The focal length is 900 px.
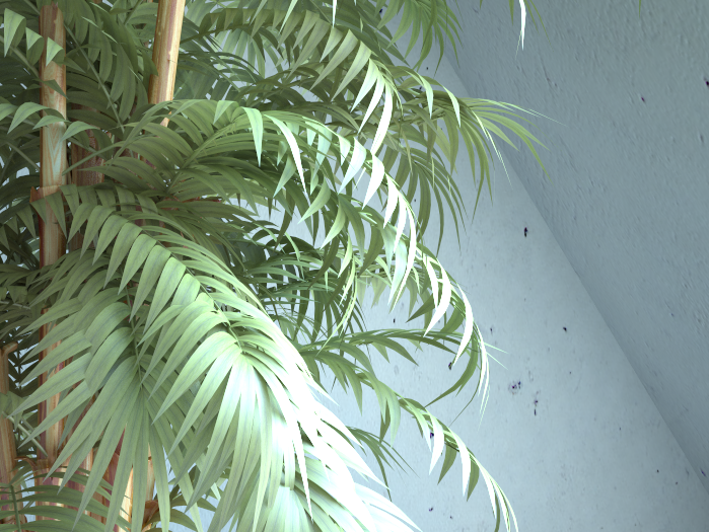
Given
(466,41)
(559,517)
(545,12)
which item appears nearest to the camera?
(545,12)

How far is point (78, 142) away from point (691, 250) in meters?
1.32

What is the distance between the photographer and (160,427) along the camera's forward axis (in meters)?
0.59

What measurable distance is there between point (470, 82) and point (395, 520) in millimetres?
1570

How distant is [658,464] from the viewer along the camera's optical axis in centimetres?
227

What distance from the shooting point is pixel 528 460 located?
2.16 metres

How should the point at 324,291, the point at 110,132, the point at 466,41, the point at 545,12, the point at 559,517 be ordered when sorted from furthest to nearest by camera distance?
the point at 559,517 → the point at 466,41 → the point at 545,12 → the point at 324,291 → the point at 110,132

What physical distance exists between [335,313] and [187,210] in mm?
285

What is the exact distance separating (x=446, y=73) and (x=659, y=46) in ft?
2.21

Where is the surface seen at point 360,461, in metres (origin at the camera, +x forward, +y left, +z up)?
(0.62, 0.00, -0.14)

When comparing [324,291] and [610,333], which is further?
[610,333]

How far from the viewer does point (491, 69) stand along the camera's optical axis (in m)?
2.00

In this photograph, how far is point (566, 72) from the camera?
70.2 inches

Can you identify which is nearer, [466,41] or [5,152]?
[5,152]

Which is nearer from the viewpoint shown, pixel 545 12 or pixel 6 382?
pixel 6 382

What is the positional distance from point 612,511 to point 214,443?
192 cm

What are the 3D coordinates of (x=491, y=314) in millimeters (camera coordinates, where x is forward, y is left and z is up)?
(2145, -323, -116)

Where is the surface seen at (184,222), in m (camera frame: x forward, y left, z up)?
(0.78, 0.15, 0.04)

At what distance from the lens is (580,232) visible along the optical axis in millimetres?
2086

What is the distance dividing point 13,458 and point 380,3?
652 millimetres

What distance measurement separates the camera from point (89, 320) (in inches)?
24.9

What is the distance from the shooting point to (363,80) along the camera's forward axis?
898 mm

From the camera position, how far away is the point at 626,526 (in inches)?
88.0
